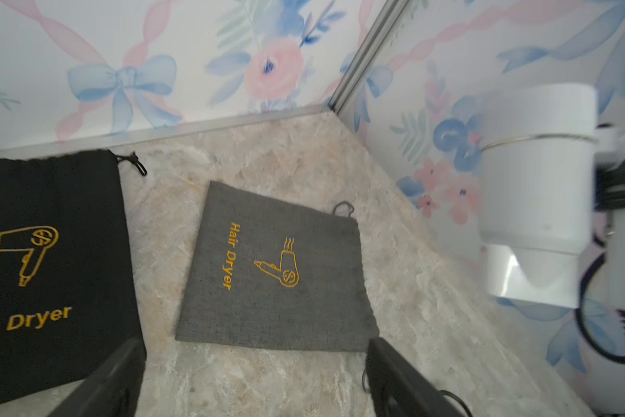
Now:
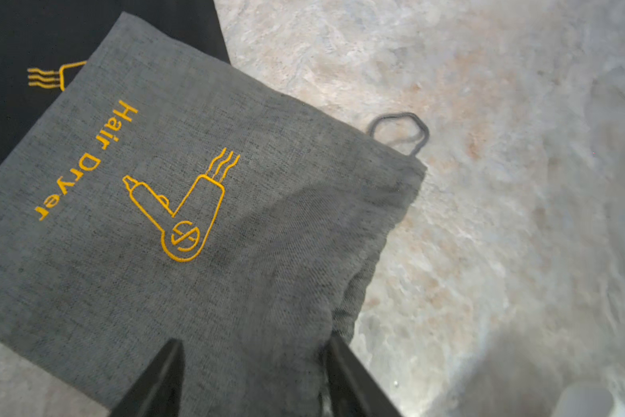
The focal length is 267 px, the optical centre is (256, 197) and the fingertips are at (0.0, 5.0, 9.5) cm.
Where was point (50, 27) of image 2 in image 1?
out of view
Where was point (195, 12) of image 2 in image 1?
[108, 204]
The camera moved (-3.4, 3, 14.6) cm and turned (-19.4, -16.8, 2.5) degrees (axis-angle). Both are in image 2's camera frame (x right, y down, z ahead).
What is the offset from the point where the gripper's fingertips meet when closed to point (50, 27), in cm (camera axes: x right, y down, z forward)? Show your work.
In image 1: out of view, so can't triangulate
Depth ≈ 20.5 cm
Right of the camera ≈ -15.8 cm
Down from the camera ≈ -12.2 cm
Offset = (right, down, depth) - fingertips = (-15.8, -12.2, 20.5) - (0.0, 5.0, 9.5) = (-15.8, -17.2, 11.0) cm
Would the fingertips close on that exact spot? no
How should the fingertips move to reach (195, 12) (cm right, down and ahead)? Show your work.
In image 1: (108, 204)
Lens distortion: small, but non-square pixels can throw off triangulation
Depth ≈ 20.5 cm
Right of the camera ≈ -4.7 cm
Down from the camera ≈ -13.3 cm
Offset = (right, down, depth) - fingertips = (-4.7, -13.3, 20.5) - (0.0, 5.0, 9.5) = (-4.7, -18.3, 11.0) cm
Would the fingertips close on that exact spot? no
